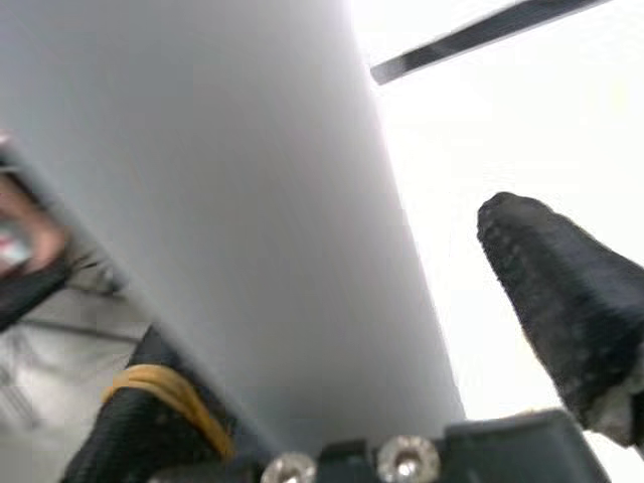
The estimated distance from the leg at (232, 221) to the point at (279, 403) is 0.032 m.
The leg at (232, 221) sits 0.067 m from the camera.
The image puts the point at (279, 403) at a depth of 0.070 m.
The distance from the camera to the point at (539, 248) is 0.077 m.
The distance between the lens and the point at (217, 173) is 0.064 m.
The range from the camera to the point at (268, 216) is 0.068 m.
